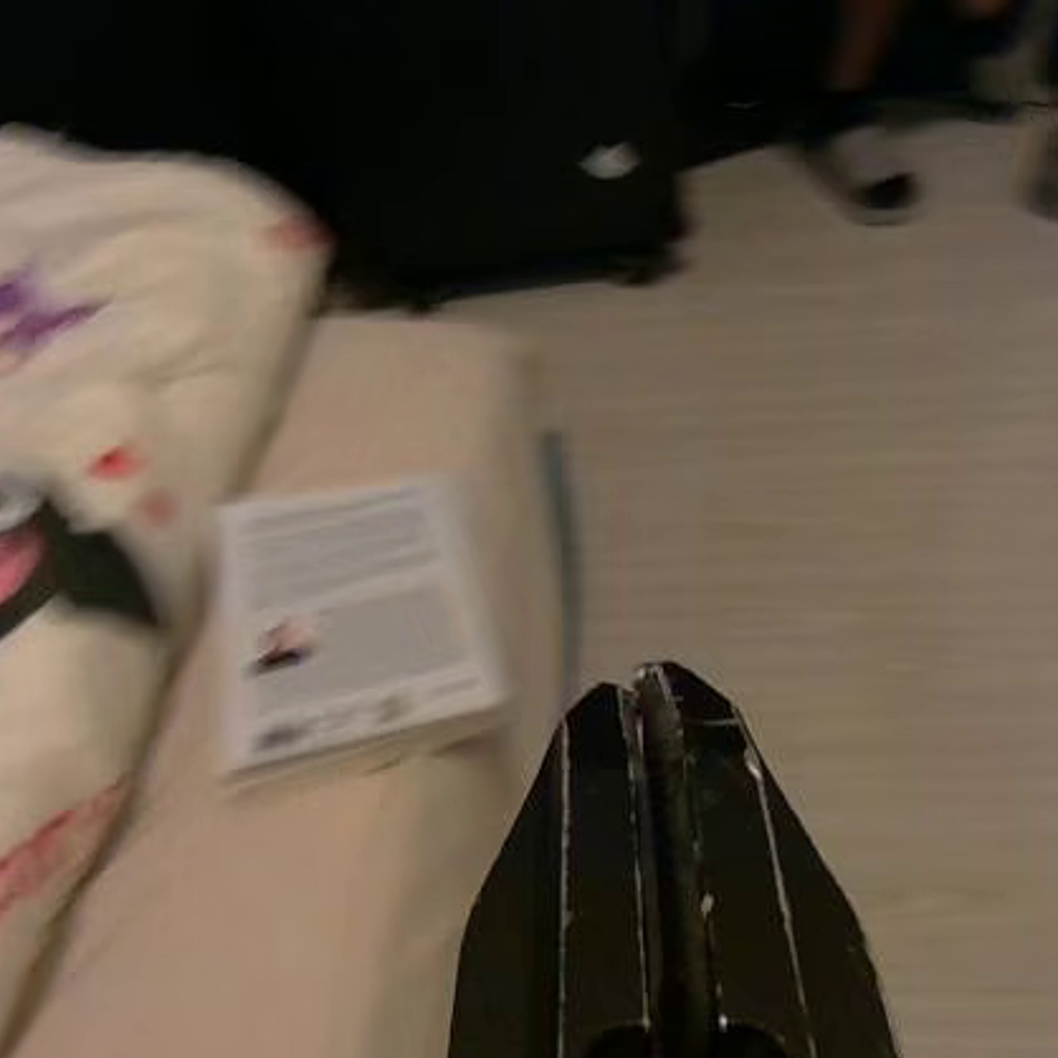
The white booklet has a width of 14.4 centimetres.
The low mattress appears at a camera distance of 43.5 centimetres.
